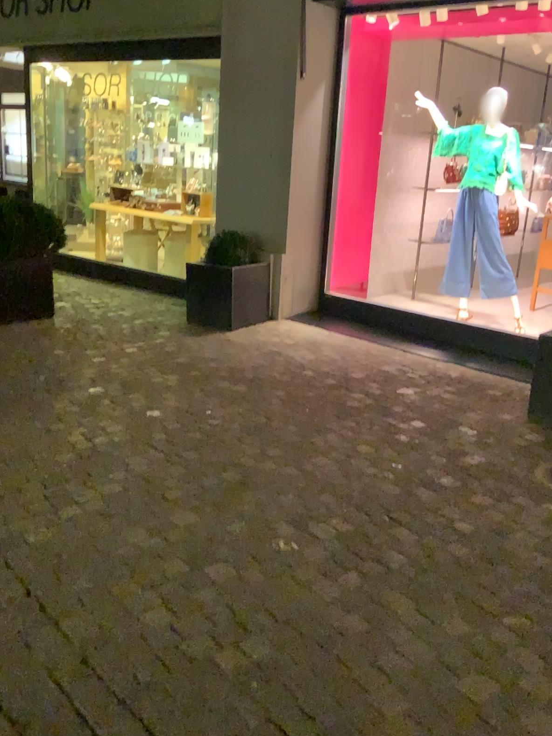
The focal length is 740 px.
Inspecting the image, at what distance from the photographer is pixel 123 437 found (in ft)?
12.1

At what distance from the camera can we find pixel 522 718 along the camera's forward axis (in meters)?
1.94

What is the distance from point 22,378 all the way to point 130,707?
2902 millimetres

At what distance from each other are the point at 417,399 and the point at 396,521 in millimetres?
1558

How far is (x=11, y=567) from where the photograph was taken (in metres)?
2.56

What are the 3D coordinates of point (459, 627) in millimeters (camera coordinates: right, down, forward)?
(573, 809, 2303)

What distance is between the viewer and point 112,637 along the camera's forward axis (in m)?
2.21

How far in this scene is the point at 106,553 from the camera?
2.66 meters

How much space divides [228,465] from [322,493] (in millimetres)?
499

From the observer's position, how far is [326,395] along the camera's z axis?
14.4ft

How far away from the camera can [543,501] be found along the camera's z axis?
3196 millimetres

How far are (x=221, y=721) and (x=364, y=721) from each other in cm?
37

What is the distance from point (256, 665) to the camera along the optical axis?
2117mm

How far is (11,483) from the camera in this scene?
3.17 metres

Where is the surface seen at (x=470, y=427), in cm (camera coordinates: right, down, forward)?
(105, 32, 399)

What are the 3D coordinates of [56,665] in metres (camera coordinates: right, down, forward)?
(-0.61, 0.83, 2.08)

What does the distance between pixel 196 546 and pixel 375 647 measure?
0.81 metres
